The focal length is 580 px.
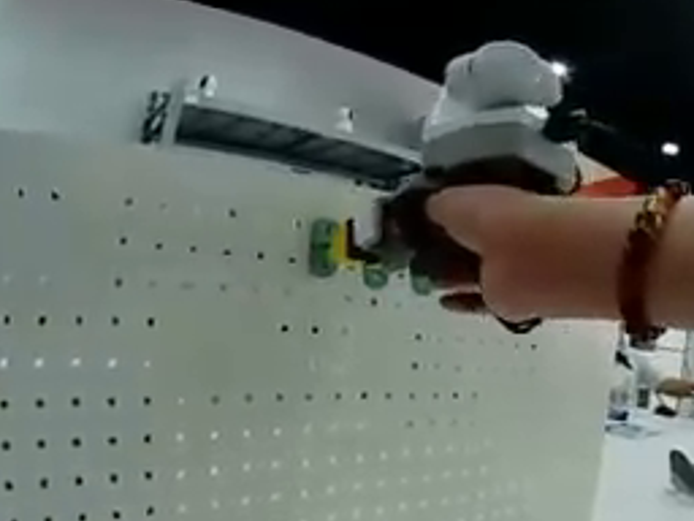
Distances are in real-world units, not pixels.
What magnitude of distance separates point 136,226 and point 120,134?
2.55 metres

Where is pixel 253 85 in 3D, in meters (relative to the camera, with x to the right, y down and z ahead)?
(-0.546, -0.962, 3.029)

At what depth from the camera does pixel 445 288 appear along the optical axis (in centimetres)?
35.1

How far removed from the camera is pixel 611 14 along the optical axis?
116.36 inches

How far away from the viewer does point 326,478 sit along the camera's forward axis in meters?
0.44

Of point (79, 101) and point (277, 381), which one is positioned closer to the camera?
point (277, 381)

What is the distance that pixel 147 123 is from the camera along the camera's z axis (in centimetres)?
268.4

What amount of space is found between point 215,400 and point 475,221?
233 millimetres

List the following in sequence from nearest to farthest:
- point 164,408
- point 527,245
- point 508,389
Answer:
point 527,245, point 164,408, point 508,389

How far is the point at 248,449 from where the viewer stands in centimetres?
40.9

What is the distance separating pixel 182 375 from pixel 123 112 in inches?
103.05

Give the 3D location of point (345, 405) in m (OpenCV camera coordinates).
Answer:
(-0.002, 0.116, 0.455)

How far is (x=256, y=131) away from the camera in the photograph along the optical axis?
103.24 inches

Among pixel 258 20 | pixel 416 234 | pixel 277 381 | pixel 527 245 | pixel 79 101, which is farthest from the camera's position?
pixel 258 20

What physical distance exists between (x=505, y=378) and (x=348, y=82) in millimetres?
3048

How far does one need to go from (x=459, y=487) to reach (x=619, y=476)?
66.2 cm

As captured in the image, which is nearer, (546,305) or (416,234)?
(546,305)

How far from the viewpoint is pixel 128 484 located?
1.180ft

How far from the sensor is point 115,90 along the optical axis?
2.62 meters

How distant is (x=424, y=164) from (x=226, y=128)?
240.0 cm

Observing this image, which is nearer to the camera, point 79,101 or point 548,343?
point 548,343

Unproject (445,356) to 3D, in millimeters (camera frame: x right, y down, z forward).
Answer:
(90, 87, 509)

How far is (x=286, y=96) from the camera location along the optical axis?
313.4 cm
